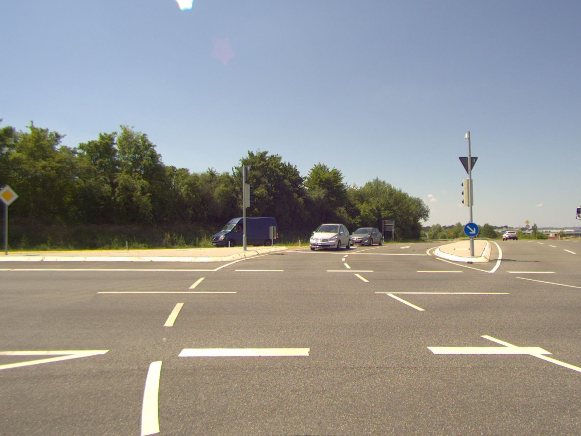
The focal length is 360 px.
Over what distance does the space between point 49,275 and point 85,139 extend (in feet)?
84.8

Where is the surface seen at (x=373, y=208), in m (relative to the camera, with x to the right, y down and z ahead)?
(14.31, -1.64, 61.05)

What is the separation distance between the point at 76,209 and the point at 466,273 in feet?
104

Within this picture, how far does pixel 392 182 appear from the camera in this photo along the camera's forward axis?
70.5 m

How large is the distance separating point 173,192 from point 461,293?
3170 cm

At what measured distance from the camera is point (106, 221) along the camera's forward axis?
105 ft

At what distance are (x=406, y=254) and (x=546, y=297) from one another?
28.6 feet

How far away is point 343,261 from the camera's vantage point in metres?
13.2

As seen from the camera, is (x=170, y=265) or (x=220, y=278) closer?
(x=220, y=278)

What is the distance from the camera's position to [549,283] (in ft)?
28.2

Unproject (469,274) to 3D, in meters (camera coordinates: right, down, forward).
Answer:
(5.28, 1.59, 10.26)

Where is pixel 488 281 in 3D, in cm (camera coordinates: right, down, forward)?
(511, 157, 893)

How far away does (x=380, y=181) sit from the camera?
71.0m

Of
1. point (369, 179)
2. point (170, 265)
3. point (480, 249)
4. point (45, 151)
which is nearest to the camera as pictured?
point (170, 265)

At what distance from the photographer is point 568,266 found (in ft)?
39.3

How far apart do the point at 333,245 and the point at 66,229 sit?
21771 mm

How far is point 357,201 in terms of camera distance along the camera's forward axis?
58.4 m

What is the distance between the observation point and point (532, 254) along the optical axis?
15.5m

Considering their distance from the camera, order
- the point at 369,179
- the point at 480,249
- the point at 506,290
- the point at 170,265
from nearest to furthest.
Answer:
the point at 506,290, the point at 170,265, the point at 480,249, the point at 369,179

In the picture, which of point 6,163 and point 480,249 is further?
point 6,163

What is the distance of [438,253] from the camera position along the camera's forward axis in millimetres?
16101

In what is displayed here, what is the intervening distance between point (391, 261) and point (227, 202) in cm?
2803

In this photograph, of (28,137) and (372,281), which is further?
(28,137)
